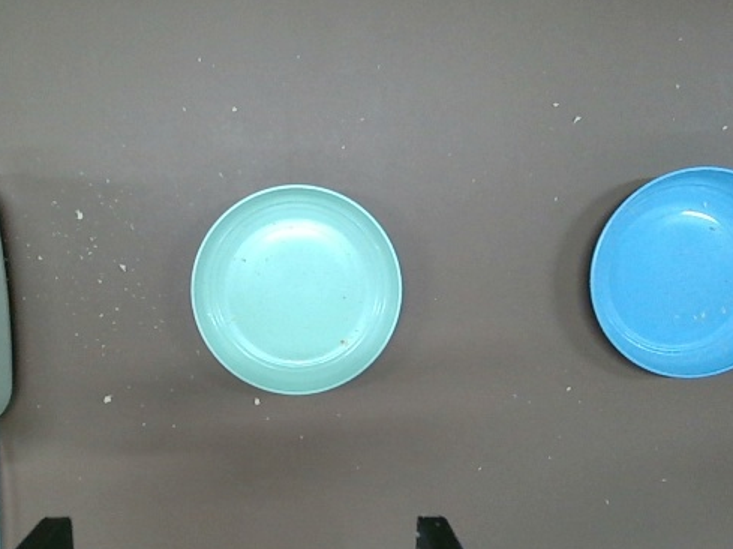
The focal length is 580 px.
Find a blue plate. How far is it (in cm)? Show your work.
Location: (676, 251)
Endpoints: (674, 171), (674, 375)
Size in the image = 375 - 171 = 204 px
Physical size ≈ 19.3 cm
Depth = focal length · physical size / size in the image = 580 · 19.3 / 204 = 54.9 cm
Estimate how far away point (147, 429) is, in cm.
59.1
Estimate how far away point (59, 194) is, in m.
0.563
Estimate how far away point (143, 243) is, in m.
0.568
